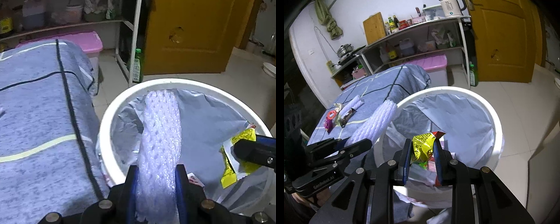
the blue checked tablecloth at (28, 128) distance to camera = 189mm
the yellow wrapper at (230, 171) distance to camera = 140mm
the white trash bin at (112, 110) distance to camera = 226mm
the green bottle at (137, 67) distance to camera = 1125mm
